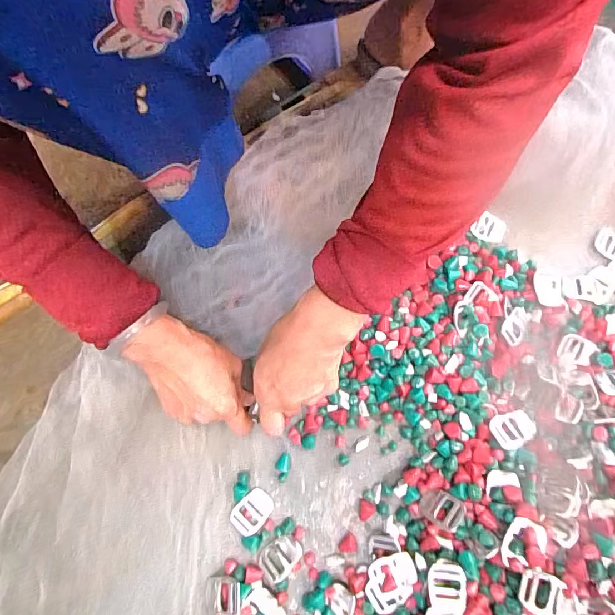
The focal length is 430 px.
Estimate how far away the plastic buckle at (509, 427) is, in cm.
39.9
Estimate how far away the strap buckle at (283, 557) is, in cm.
38.2
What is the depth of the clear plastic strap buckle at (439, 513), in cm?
38.1
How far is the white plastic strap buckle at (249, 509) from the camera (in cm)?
39.4
